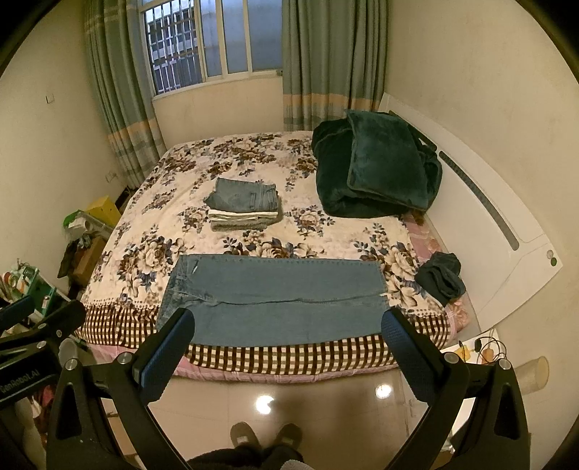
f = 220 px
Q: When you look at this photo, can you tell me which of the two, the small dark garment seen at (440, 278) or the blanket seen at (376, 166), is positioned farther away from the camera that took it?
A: The blanket.
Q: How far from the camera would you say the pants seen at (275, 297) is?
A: Roughly 767 millimetres.
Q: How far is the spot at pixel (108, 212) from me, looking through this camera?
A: Roughly 1433 millimetres.
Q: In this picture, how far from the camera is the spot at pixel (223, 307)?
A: Roughly 731 millimetres.
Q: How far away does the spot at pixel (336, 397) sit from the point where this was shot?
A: Roughly 873 millimetres.
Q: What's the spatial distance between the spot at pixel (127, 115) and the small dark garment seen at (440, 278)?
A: Roughly 2647 millimetres.
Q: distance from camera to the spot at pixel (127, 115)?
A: Roughly 1378 millimetres.
